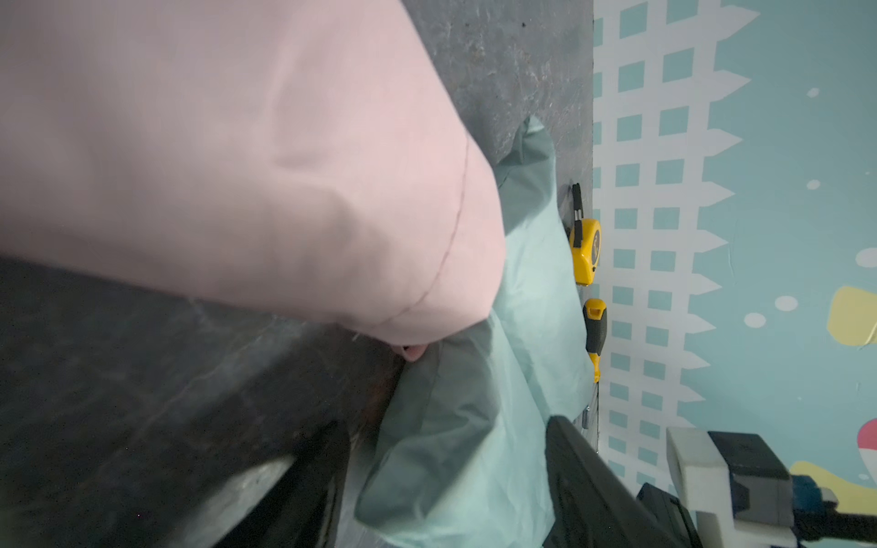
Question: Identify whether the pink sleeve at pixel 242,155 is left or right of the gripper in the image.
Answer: left

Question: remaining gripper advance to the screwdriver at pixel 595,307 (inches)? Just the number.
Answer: 10.5

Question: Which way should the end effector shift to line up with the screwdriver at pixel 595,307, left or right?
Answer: right

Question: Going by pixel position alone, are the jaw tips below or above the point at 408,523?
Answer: above

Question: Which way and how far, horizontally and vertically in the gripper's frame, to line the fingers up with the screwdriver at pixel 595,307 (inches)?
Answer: right 7.7, then down 5.2

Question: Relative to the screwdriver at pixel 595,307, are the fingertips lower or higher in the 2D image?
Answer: lower

